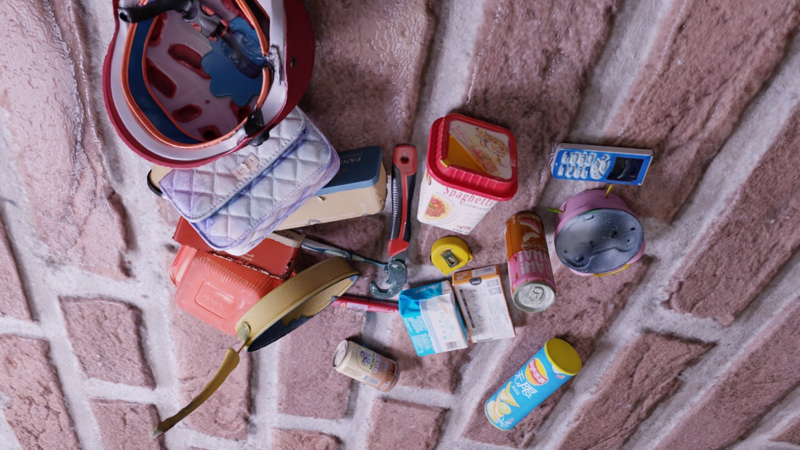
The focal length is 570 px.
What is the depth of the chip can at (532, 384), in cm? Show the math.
Edges: (492, 425), (571, 346)
True span parallel to the image plane: about 20.2 cm
Apparent span = sqrt((571 - 492)^2 + (425 - 346)^2) = 112 px
Depth = focal length * true span / apparent span = 570 * 20.2 / 112 = 102.8 cm
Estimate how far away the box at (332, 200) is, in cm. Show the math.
Edges: (275, 227), (383, 208)
True span parallel to the image plane: about 14.7 cm
Apparent span = sqrt((383 - 275)^2 + (227 - 208)^2) = 110 px
Depth = focal length * true span / apparent span = 570 * 14.7 / 110 = 76.2 cm
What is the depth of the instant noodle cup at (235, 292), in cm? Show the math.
Edges: (195, 252), (269, 293)
True span parallel to the image plane: about 13.2 cm
Apparent span = sqrt((269 - 195)^2 + (293 - 252)^2) = 85 px
Depth = focal length * true span / apparent span = 570 * 13.2 / 85 = 88.5 cm
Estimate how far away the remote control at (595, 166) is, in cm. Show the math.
Edges: (552, 160), (648, 167)
True span parallel to the image plane: about 12.6 cm
Apparent span = sqrt((648 - 552)^2 + (167 - 160)^2) = 96 px
Depth = focal length * true span / apparent span = 570 * 12.6 / 96 = 74.8 cm
